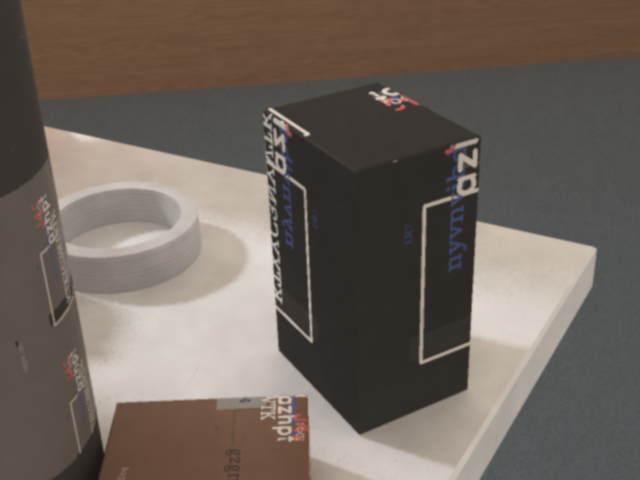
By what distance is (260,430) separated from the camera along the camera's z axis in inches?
15.25

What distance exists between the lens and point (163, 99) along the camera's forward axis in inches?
129.76

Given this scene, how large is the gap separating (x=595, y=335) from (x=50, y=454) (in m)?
1.800

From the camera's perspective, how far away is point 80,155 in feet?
2.346

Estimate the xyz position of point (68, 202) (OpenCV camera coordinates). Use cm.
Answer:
(-15.4, -2.3, 59.4)

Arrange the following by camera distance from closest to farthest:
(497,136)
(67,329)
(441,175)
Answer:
(67,329) < (441,175) < (497,136)

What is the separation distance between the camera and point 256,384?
1.542 ft

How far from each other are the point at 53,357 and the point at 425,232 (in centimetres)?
15.7

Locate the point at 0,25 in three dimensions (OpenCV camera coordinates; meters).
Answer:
(-0.096, -0.065, 0.292)

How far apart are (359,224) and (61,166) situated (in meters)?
0.378

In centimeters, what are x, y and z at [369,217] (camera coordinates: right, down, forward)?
(2.0, -0.9, 38.4)

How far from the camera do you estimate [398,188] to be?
0.385 m

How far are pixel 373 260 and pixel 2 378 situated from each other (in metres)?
0.150

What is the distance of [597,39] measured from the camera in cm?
347.3

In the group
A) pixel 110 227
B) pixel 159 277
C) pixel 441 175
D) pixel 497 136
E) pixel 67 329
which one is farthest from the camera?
pixel 497 136

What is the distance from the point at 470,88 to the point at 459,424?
9.679 feet

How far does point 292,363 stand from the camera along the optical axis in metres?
0.481

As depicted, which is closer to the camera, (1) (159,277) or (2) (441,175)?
(2) (441,175)

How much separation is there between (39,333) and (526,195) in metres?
2.348

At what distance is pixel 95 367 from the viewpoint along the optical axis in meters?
0.486

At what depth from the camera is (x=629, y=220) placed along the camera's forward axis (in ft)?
8.032

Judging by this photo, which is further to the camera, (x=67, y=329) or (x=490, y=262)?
(x=490, y=262)
